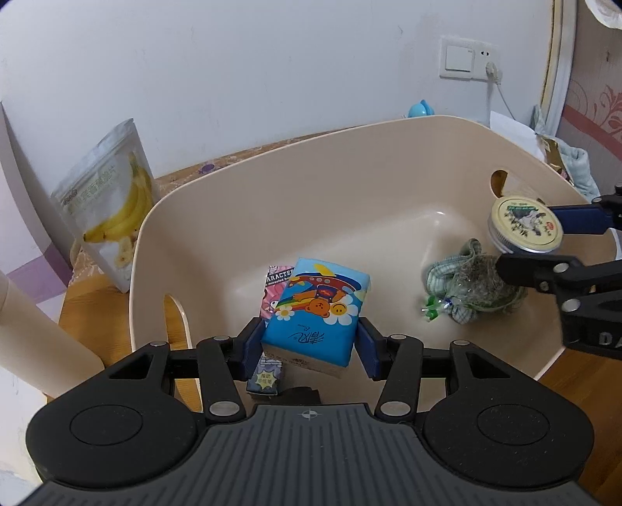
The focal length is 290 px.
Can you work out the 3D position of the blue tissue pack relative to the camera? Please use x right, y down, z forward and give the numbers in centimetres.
(0.1, 3.5, 13.7)

